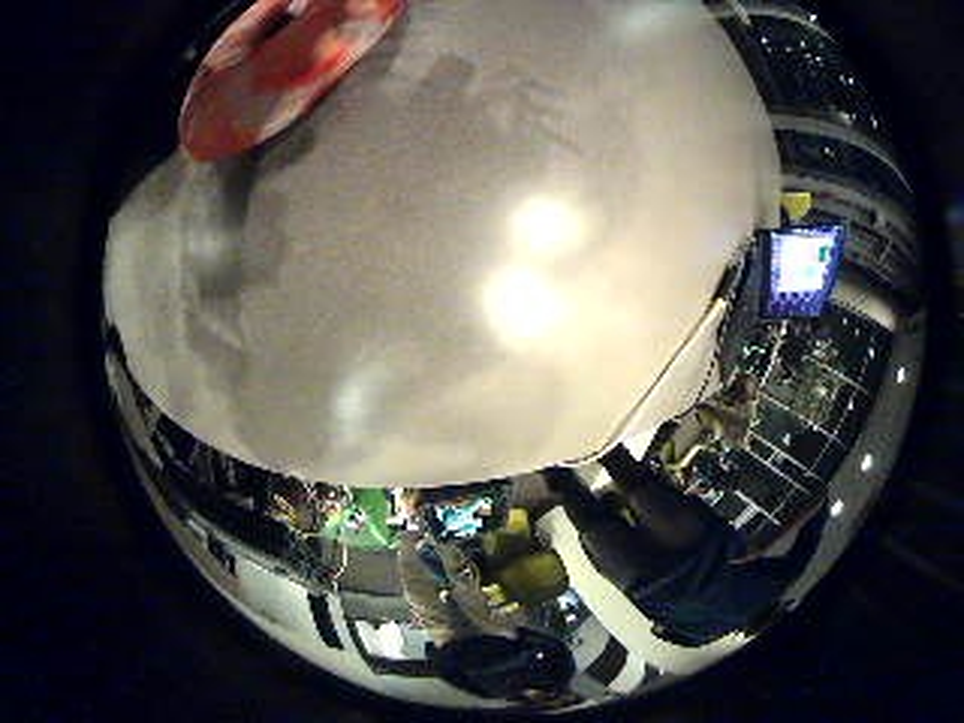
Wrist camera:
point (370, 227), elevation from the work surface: 0.000 m
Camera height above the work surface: 0.106 m
